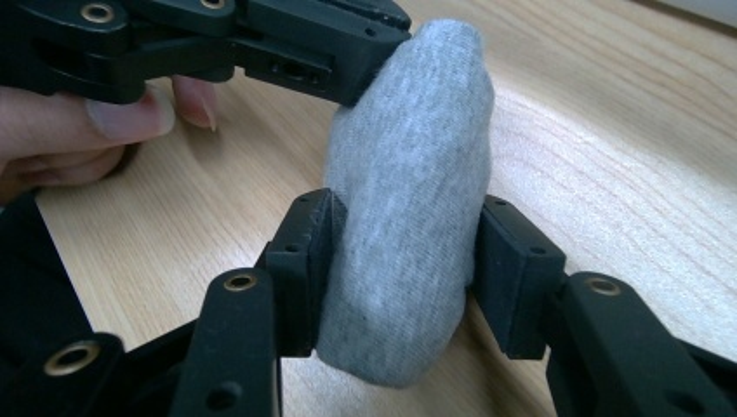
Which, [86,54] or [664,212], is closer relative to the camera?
[86,54]

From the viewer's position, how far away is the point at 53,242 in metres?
0.165

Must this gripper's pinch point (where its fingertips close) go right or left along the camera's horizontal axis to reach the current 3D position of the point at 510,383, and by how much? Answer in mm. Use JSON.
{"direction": "right", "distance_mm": 28}

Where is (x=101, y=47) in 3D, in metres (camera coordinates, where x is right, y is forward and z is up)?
(-0.054, 0.076, 0.032)

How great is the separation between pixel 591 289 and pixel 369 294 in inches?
1.50

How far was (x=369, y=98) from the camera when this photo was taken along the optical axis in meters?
0.088

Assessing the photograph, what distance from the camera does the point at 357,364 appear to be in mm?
72

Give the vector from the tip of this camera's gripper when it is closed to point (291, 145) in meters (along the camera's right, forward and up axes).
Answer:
(-0.037, 0.027, 0.030)

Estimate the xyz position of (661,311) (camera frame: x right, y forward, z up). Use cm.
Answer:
(7.3, 9.3, -2.6)

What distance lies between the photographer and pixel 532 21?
0.131 meters

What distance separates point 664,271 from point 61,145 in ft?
0.550

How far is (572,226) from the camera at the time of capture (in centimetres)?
10.5

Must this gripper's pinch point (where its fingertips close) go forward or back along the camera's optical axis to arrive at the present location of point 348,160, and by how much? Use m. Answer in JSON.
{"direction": "back", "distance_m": 0.023}

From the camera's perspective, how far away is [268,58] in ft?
0.308

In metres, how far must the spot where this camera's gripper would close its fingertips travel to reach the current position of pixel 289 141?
0.057

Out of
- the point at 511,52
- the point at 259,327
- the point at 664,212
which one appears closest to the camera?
the point at 259,327

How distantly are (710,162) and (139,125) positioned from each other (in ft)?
0.519

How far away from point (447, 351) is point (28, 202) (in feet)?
0.622

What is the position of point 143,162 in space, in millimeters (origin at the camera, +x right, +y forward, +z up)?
(-93, 156, 19)

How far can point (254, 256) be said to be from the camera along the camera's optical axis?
0.420ft

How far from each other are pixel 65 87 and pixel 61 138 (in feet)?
0.086

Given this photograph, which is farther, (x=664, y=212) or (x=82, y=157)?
(x=82, y=157)

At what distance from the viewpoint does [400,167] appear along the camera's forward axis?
0.239ft

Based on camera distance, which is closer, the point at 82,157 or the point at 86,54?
the point at 86,54

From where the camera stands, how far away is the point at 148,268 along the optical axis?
0.451ft

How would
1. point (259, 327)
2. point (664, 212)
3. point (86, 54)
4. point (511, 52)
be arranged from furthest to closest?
point (511, 52), point (664, 212), point (86, 54), point (259, 327)

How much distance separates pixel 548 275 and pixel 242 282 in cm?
5.4
